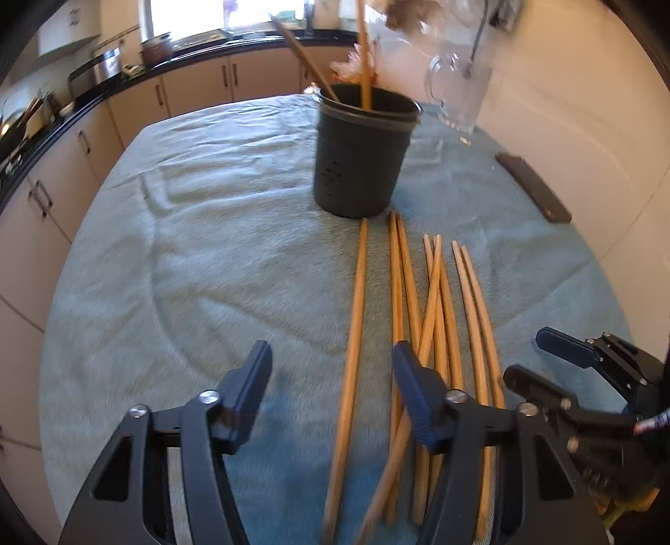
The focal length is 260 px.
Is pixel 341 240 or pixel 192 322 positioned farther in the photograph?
pixel 341 240

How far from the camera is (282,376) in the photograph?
0.143 metres

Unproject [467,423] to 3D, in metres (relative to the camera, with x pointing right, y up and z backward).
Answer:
(0.041, -0.044, -0.061)

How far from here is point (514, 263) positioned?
8.27 inches

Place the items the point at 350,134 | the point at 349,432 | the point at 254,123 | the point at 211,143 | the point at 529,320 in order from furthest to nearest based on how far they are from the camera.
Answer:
the point at 254,123
the point at 211,143
the point at 529,320
the point at 350,134
the point at 349,432

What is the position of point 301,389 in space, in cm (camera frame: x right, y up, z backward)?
(-1.8, -6.4, -14.0)

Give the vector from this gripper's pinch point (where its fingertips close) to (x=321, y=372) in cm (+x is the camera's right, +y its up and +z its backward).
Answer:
(-0.7, -2.1, -1.7)

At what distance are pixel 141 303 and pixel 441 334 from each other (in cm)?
22.0

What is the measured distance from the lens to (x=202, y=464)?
0.150 ft

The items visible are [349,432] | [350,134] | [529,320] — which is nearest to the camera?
[349,432]

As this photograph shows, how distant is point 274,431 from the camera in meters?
0.124

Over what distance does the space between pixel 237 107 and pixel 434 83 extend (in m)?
0.380

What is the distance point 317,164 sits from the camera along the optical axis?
19.8 centimetres

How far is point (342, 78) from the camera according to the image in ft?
3.037

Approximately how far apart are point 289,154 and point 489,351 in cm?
28.2

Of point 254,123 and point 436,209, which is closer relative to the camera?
point 436,209

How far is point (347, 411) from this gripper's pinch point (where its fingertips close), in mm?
40

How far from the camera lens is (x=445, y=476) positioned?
4.6cm

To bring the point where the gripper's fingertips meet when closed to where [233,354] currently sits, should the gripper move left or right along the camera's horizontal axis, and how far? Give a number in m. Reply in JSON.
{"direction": "left", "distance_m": 0.061}

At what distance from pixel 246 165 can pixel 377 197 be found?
0.156 m

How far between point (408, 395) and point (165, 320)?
0.161m

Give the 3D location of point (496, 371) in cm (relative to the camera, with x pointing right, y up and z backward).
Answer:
(11.4, -6.4, -14.4)

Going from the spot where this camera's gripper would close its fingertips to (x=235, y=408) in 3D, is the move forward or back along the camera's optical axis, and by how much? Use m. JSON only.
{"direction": "back", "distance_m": 0.060}

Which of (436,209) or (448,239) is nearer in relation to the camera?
(448,239)

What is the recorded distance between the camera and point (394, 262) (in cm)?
19.0

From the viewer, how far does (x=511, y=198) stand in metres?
0.278

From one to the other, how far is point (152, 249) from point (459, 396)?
23.9 centimetres
